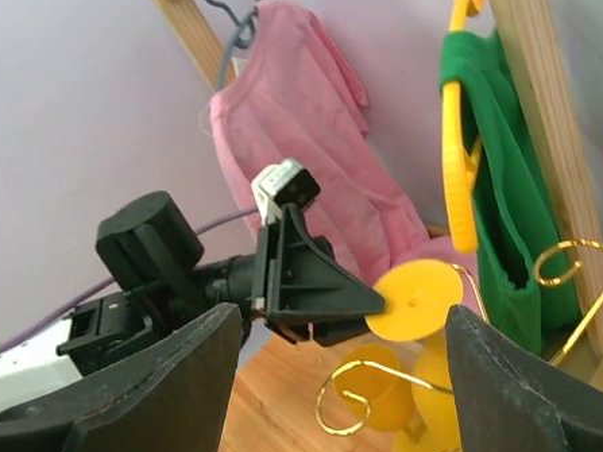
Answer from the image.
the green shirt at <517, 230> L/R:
Right
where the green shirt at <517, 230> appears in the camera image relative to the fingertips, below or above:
Above
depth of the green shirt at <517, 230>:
45.2 cm
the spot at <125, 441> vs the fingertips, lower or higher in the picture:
Lower
